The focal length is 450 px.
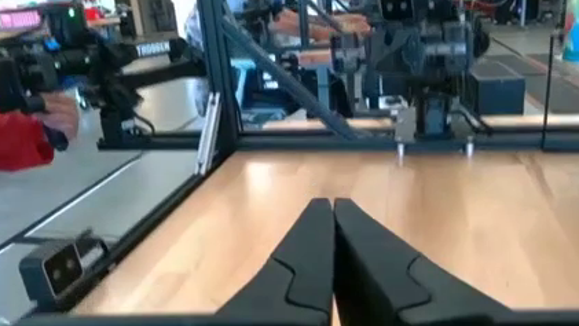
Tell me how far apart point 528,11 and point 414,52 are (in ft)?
12.812

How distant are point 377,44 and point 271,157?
0.994ft

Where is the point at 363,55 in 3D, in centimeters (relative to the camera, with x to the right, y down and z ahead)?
(9.9, -14.3, 58.3)

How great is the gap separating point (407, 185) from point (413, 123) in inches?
6.57

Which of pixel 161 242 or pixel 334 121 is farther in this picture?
pixel 334 121

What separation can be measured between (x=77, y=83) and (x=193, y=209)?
15.57 inches

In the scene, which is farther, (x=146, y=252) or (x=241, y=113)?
(x=241, y=113)

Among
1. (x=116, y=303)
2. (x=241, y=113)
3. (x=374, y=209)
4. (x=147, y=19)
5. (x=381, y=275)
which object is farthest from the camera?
(x=147, y=19)

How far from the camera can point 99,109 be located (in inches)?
35.80

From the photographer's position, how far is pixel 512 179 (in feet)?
1.978

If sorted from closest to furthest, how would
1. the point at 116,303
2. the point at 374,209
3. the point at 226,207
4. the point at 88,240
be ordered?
the point at 116,303 → the point at 88,240 → the point at 374,209 → the point at 226,207

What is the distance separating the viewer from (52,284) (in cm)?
42.0

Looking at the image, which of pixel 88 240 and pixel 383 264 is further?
pixel 88 240

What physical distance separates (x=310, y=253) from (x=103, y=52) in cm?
85.8

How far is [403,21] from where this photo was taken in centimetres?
55.5

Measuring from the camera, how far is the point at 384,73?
540 millimetres

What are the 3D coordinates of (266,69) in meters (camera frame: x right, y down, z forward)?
(-0.040, -0.162, 0.761)

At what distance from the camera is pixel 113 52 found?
0.837 meters

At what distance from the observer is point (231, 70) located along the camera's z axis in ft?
2.604

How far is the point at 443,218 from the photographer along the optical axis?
20.70 inches

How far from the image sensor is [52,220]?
237.3cm

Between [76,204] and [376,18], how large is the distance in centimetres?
232.0

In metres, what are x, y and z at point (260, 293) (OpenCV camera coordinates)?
(-0.004, 0.018, 0.062)
